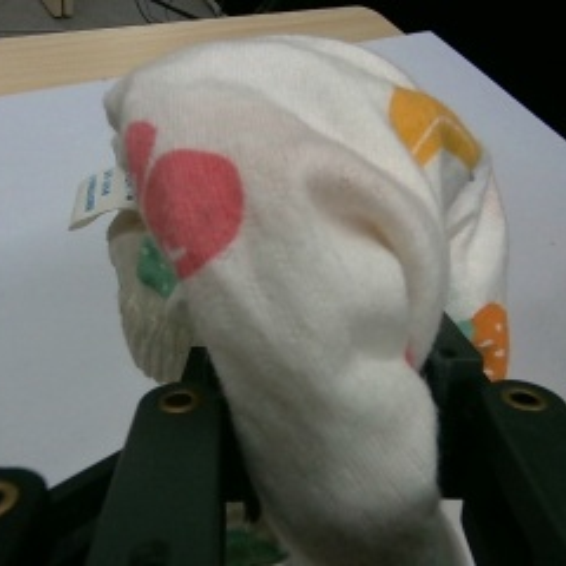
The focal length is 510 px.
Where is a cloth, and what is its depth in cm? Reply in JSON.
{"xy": [314, 234], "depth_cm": 6.4}
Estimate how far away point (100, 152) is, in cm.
34.8
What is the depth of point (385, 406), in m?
0.07
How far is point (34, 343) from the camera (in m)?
0.26
